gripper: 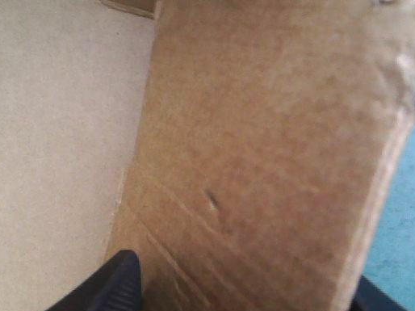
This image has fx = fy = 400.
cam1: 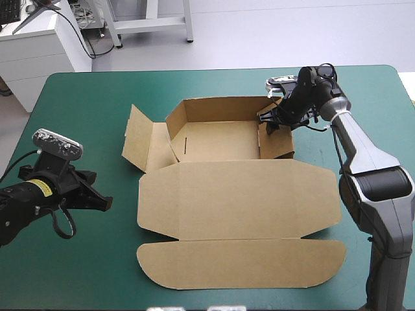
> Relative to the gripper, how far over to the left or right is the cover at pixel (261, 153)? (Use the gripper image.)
0.7 centimetres to the right
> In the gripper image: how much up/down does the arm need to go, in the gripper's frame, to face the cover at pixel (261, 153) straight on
4.5 centimetres up
